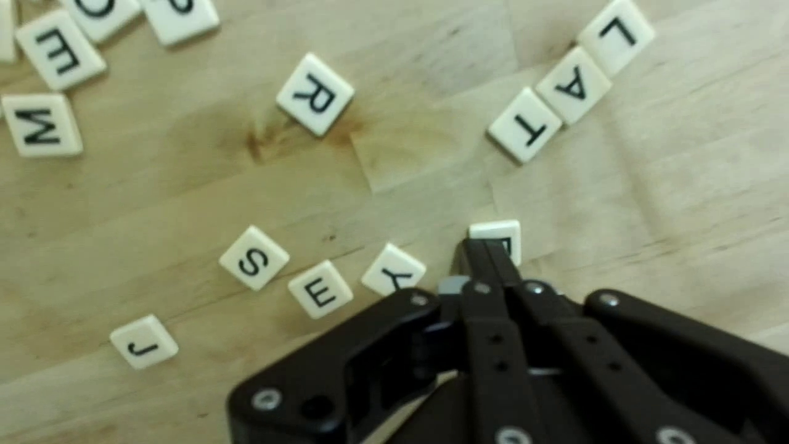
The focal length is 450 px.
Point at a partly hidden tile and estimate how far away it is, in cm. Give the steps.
Location: (396, 272)
Edges: (380, 294), (407, 254)
Apparent span = sqrt((407 - 380)**2 + (294 - 254)**2) = 48 px
Physical span ~ 1.9 cm
Distance = focal length * physical span / apparent span = 450 * 1.9 / 48 = 17.8 cm
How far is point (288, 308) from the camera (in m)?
0.179
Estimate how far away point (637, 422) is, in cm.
7.2
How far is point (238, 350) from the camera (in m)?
0.185
